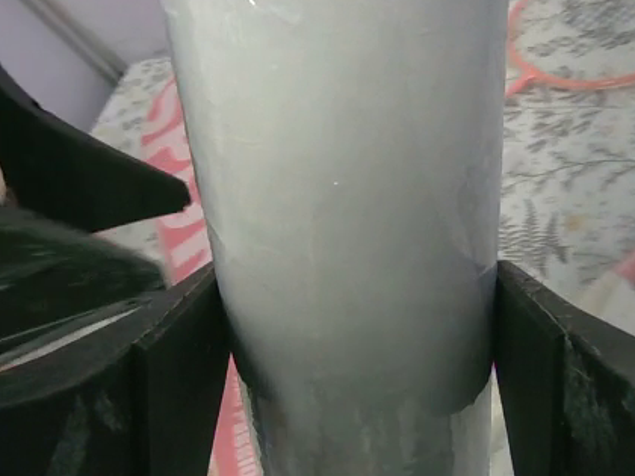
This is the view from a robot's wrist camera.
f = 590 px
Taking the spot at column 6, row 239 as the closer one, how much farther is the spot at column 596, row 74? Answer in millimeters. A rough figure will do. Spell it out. Three hundred thirty-two millimetres
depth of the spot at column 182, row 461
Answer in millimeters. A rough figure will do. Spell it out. One hundred ten millimetres
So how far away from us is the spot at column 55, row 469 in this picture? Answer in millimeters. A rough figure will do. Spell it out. Sixty-eight millimetres
